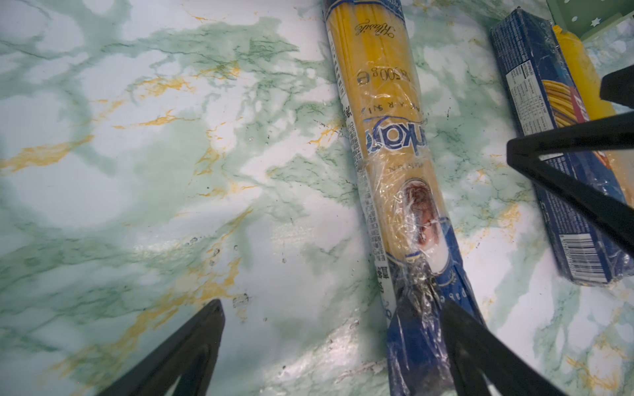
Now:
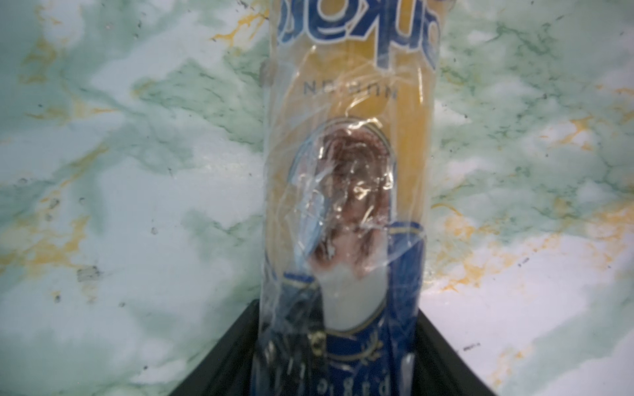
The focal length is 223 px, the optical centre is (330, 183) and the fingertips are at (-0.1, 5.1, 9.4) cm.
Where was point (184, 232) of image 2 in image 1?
[303, 258]
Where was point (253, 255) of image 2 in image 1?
[345, 266]
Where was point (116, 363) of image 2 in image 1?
[263, 368]
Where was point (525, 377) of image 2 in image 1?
[497, 314]
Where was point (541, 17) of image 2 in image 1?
[452, 125]
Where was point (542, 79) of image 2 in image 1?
[460, 152]
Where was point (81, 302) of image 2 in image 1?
[236, 323]
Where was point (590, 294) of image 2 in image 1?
[510, 258]
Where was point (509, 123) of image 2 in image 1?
[452, 174]
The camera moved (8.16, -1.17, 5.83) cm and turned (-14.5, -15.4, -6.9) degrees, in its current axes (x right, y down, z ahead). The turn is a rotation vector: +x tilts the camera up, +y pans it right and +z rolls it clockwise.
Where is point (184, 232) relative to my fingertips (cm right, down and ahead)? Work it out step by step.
Same point in image 1: (303, 258)
Lens distortion: small
Without the rotation = (303, 258) rotated by (14.5, 15.4, 6.9) degrees = (358, 199)
Disparity in x = 358 - 184 = 174 px
Pixels from centre = 358 - 330 = 28 px
Depth = (focal length × move right - pixels from centre × move ahead) / disparity = (223 × 8.16 - 28 × 5.83) / 174 = (1819.68 - 163.24) / 174 = 1656.44 / 174 = 9.5 cm
Right of the camera = (x - centre x) × depth / focal length = (184 - 330) × 9.5 / 223 = -6.2 cm
Down from the camera = (y - centre y) × depth / focal length = (232 - 183) × 9.5 / 223 = 2.1 cm
Offset = (right, down, depth) - fingertips = (-6.2, 2.1, 9.5) - (-0.1, 5.1, 9.4) = (-6.1, -3.0, 0.1) cm
Between the fingers? no
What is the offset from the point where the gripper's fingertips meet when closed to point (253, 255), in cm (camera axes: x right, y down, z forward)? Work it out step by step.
Same point in image 1: (345, 266)
Lens distortion: small
Without the rotation = (345, 266) rotated by (14.5, 15.4, 6.9) degrees = (398, 213)
Disparity in x = 398 - 253 = 145 px
Pixels from centre = 398 - 330 = 68 px
Depth = (focal length × move right - pixels from centre × move ahead) / disparity = (223 × 8.16 - 68 × 5.83) / 145 = (1819.68 - 396.44) / 145 = 1423.24 / 145 = 9.8 cm
Right of the camera ≈ -3.4 cm
Down from the camera ≈ 3.0 cm
Offset = (right, down, depth) - fingertips = (-3.4, 3.0, 9.8) - (-0.1, 5.1, 9.4) = (-3.3, -2.1, 0.4) cm
Between the fingers? maybe
